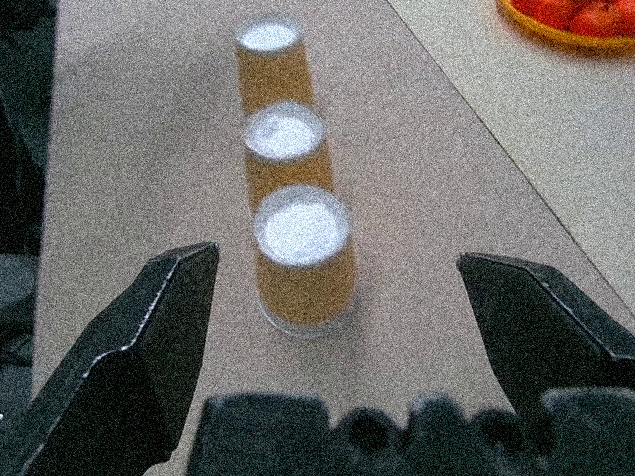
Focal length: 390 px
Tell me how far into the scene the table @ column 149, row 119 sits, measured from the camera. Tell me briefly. That's 38.3 centimeters.
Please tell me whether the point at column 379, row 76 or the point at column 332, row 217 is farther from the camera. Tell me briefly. The point at column 379, row 76, by depth.
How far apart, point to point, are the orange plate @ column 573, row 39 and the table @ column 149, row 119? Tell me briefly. About 43.2 centimeters.
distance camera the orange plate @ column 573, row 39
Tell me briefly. About 39.5 centimeters from the camera.
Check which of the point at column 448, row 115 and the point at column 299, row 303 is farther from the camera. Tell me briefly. It would be the point at column 448, row 115.
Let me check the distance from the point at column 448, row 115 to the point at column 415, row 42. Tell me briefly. Roughly 12.4 centimeters in a straight line.
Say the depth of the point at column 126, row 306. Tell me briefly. Roughly 6.5 centimeters from the viewpoint.
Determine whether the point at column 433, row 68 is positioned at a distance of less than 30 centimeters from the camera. no
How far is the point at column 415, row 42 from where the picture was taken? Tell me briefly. It's roughly 44.3 centimeters from the lens.
